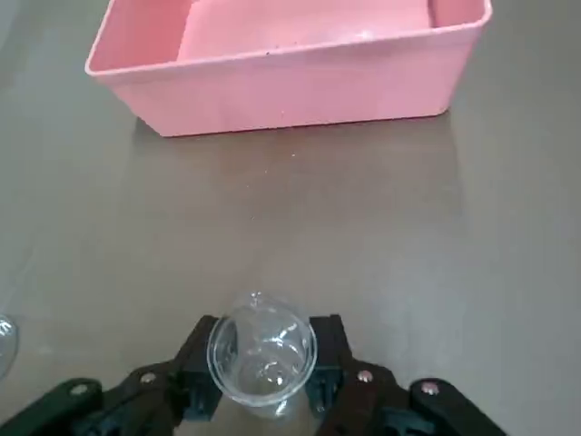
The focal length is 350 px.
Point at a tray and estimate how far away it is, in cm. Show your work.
Location: (290, 63)
Edges: (85, 68), (463, 68)
Size in the image = 463 - 85 = 378 px
Real size: about 30.9 cm
Depth = focal length * real size / size in the image = 350 * 30.9 / 378 = 28.6 cm
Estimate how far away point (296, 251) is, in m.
0.30
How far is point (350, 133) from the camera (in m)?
0.34
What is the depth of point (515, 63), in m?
0.33
